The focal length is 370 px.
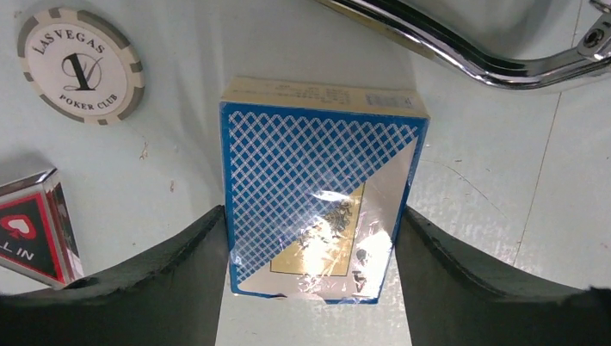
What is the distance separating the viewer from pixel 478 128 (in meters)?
0.136

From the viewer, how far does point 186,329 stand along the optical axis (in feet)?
0.311

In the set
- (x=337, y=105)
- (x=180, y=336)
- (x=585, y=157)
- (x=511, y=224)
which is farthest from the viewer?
(x=511, y=224)

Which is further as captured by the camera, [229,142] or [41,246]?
[41,246]

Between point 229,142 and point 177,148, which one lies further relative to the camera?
point 177,148

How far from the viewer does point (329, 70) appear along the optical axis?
0.411 feet

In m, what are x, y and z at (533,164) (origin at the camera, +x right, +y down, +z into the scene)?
(0.091, -0.003, 0.145)

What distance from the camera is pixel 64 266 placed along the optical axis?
17.5cm

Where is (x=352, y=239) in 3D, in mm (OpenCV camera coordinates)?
(17, 25, 138)

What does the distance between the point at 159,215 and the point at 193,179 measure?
0.027 meters

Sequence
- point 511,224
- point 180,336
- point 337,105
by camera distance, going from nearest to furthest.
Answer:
point 180,336 → point 337,105 → point 511,224

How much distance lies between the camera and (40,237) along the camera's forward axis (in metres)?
0.165

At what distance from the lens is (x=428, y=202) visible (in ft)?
0.514

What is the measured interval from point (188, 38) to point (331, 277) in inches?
4.00

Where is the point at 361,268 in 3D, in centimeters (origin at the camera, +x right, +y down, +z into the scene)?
(2.2, 3.7, 14.5)

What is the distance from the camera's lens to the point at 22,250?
0.170 m

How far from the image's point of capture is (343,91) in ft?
0.408

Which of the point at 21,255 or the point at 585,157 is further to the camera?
the point at 21,255

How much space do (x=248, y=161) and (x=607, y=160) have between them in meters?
0.140

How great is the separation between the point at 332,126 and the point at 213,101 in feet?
0.153

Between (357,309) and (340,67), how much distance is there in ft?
0.439

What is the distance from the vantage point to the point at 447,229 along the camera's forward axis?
16.5 cm

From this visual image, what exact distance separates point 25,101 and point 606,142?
21.8cm
